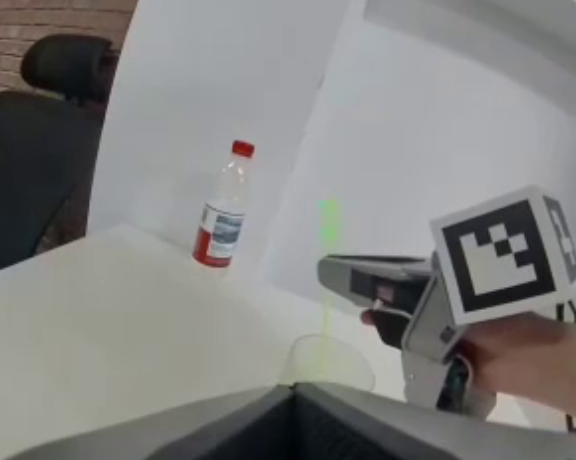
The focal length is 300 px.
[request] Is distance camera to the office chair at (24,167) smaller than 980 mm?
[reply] yep
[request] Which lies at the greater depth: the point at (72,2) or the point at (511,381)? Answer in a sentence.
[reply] Comparing the point at (511,381) and the point at (72,2), the more distant object is the point at (72,2).
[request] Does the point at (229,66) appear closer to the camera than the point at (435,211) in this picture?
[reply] yep
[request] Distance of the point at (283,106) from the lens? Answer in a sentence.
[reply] In camera coordinates, the point at (283,106) has a depth of 444 mm.
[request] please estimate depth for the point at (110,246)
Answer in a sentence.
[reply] The z-distance from the camera to the point at (110,246) is 447 mm.
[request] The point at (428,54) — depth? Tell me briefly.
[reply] The depth of the point at (428,54) is 498 mm.
